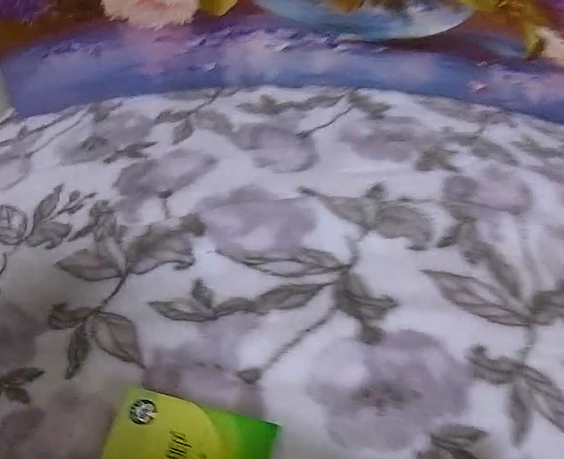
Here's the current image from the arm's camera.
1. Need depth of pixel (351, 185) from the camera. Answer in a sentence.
The range from the camera to pixel (351, 185) is 26.9 cm.
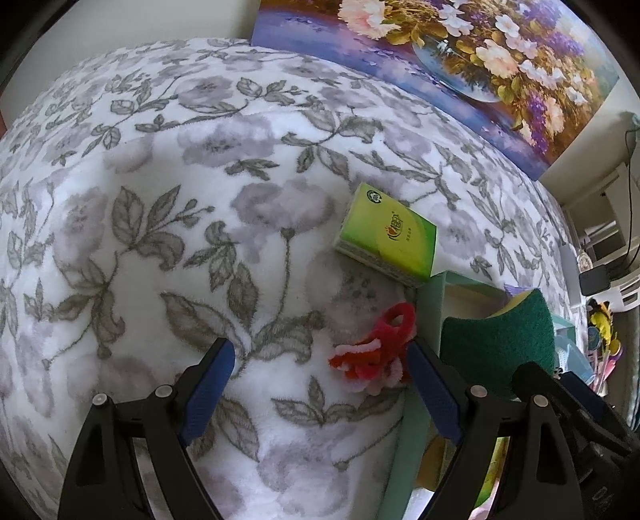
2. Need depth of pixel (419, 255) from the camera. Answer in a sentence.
The range from the camera to pixel (419, 255) is 14.6 cm.
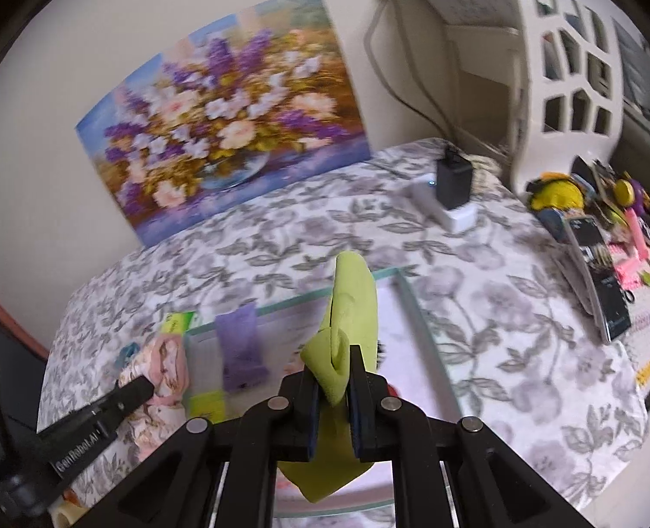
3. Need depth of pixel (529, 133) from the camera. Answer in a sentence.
The range from the camera to pixel (529, 133) is 28.0 cm.
